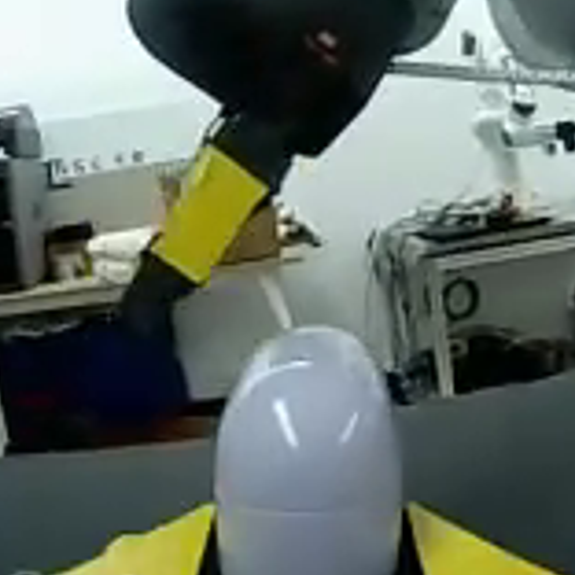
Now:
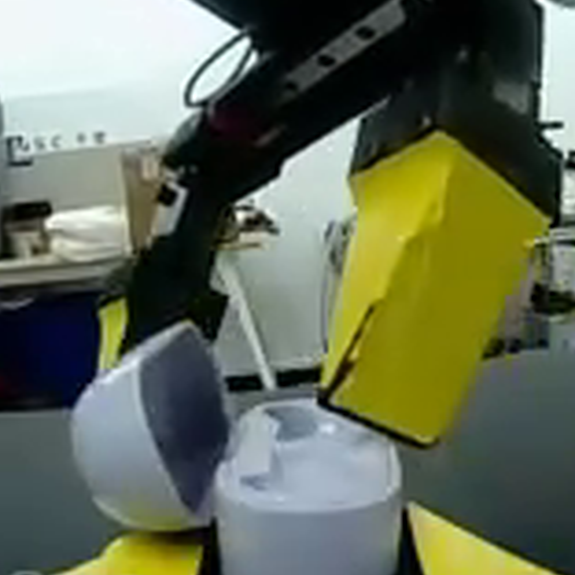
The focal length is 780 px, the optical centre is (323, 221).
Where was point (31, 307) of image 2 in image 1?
[77, 329]
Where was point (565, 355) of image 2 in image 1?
out of view
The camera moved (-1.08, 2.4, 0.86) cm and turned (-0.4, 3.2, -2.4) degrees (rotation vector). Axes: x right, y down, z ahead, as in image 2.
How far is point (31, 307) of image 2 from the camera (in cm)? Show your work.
Match in image 1: (77, 329)
Lens distortion: too large to triangulate
Estimated depth ≈ 265.8 cm
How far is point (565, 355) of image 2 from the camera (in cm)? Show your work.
Match in image 1: out of view, so can't triangulate
Estimated depth ≈ 67.2 cm
